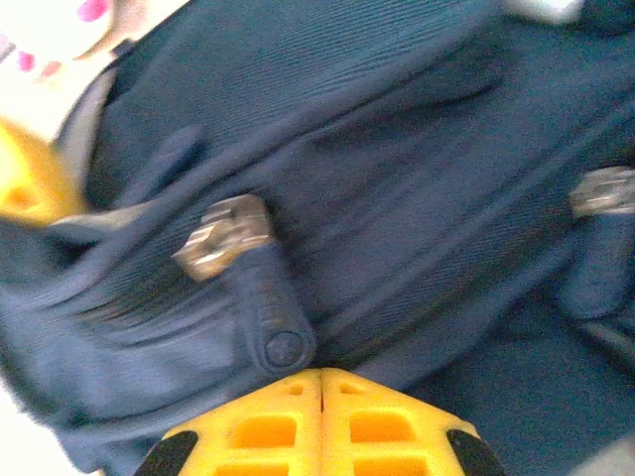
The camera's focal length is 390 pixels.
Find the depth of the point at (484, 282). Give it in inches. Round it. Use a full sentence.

The z-distance from the camera to the point at (484, 282) is 4 inches.

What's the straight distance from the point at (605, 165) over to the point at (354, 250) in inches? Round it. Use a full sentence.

The segment joining the point at (605, 165) and the point at (354, 250) has a length of 3 inches.

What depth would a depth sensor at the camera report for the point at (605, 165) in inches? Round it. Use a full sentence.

The photo places the point at (605, 165) at a depth of 4 inches.

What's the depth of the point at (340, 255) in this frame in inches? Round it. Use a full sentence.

The point at (340, 255) has a depth from the camera of 4 inches.

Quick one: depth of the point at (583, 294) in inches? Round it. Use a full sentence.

Seen from the camera, the point at (583, 294) lies at a depth of 4 inches.

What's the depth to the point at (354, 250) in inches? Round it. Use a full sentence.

Measured from the camera, the point at (354, 250) is 4 inches away.

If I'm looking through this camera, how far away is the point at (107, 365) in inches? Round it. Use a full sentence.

In camera coordinates, the point at (107, 365) has a depth of 4 inches.

